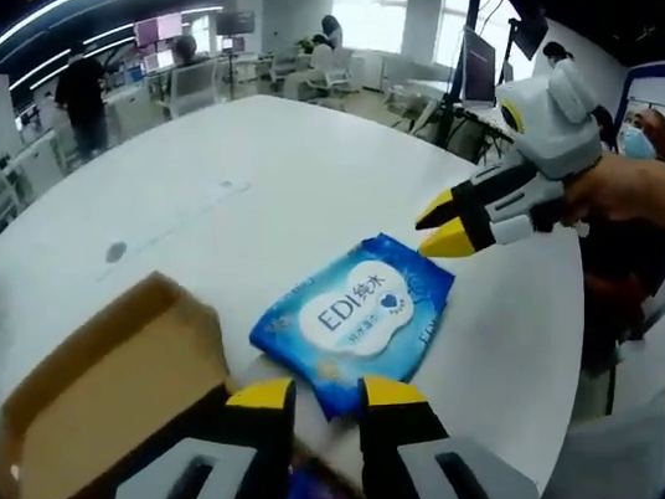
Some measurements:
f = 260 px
estimated depth of the spot at (231, 247) ... 30.7 centimetres
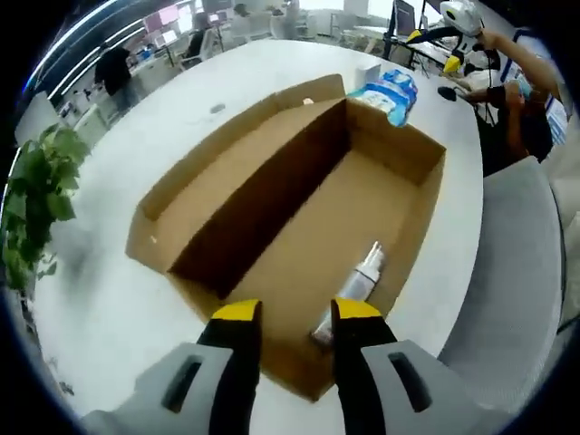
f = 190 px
estimated depth of the silver-grey tube @ (352, 291) ... 17.1 centimetres
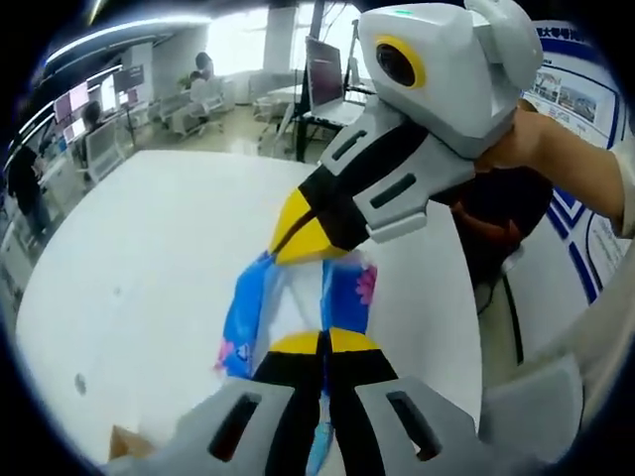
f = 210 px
estimated depth of the white table @ (149, 249) ... 28.4 centimetres
